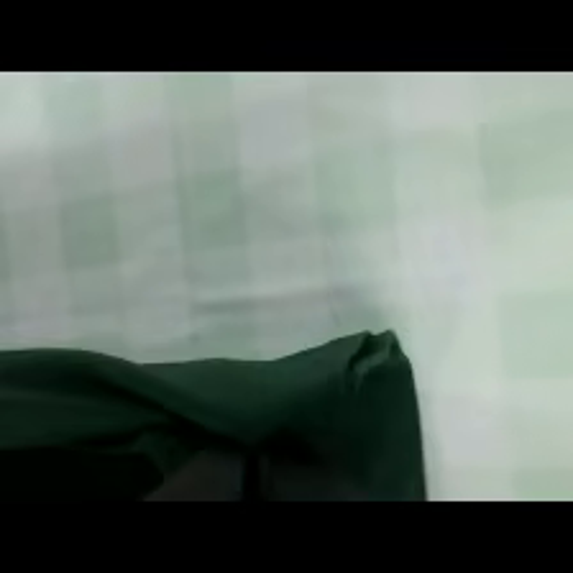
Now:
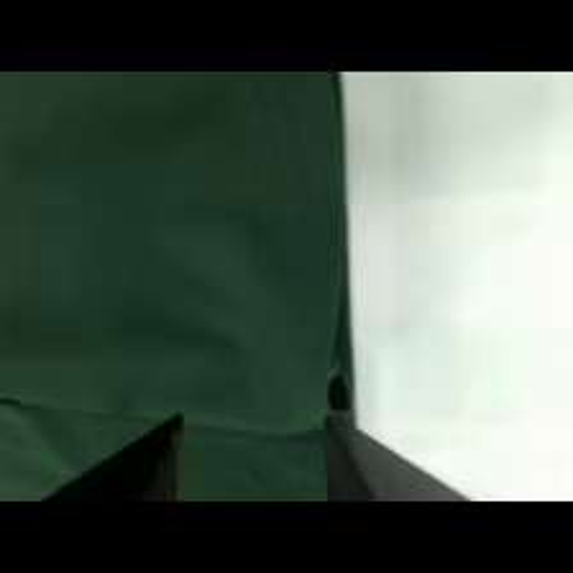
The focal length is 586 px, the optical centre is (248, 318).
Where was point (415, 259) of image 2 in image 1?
[521, 397]
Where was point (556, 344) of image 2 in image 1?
out of view
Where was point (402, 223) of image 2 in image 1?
[511, 372]
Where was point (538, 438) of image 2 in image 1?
out of view
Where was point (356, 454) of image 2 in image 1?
on the gripper
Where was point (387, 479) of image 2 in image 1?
on the gripper
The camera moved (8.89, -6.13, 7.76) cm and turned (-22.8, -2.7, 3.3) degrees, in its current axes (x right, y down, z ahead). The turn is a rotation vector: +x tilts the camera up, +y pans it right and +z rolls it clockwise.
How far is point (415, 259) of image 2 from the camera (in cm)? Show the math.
Same point in image 1: (521, 397)
Lens distortion: small
With the camera's turn undone = (521, 397) rotated by (22.8, 2.7, -3.3) degrees = (563, 141)
Parallax in x = 563 − 415 = 148 px
Pixels from centre = 563 − 248 = 315 px
Depth = (focal length × move right − pixels from centre × move ahead) ÷ parallax = (586 × 8.89 − 315 × 7.76) ÷ 148 = (5209.54 − 2444.4) ÷ 148 = 2765.14 ÷ 148 = 18.7 cm
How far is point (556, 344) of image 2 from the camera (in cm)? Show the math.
Same point in image 1: out of view, so can't triangulate
Depth by eye ≈ 18.6 cm
